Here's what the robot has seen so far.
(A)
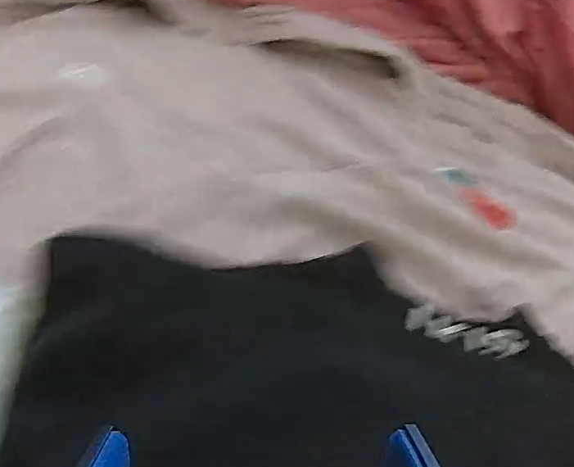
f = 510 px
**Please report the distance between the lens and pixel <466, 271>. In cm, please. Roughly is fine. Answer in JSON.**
{"result_cm": 32}

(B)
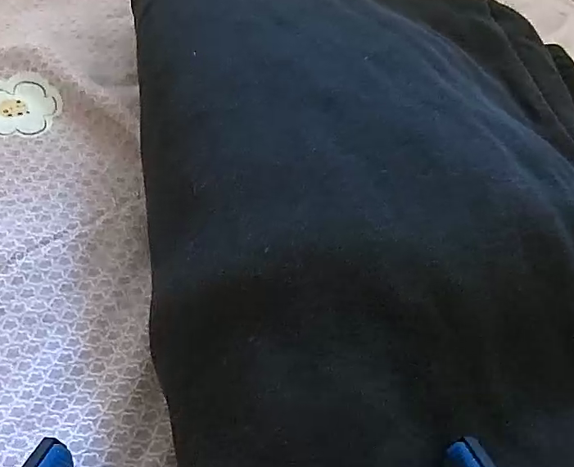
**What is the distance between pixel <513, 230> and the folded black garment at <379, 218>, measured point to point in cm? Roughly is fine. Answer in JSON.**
{"result_cm": 4}

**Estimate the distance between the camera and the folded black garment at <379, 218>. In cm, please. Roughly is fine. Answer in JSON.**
{"result_cm": 10}

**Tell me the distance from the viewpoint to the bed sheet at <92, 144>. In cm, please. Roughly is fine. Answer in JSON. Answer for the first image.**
{"result_cm": 27}

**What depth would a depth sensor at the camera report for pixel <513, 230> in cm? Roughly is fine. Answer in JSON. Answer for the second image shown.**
{"result_cm": 11}

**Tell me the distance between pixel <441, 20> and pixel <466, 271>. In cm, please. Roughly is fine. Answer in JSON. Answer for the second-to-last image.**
{"result_cm": 33}

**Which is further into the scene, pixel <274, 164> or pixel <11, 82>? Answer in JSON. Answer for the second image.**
{"result": "pixel <11, 82>"}

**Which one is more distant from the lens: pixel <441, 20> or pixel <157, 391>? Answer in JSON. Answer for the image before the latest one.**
{"result": "pixel <441, 20>"}

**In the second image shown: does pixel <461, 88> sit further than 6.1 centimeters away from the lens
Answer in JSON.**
{"result": true}

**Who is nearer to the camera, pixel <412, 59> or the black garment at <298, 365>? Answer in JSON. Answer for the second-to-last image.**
{"result": "black garment at <298, 365>"}

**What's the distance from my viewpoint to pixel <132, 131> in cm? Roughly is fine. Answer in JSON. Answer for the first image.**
{"result_cm": 28}

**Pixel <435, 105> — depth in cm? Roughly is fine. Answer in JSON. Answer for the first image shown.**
{"result_cm": 47}

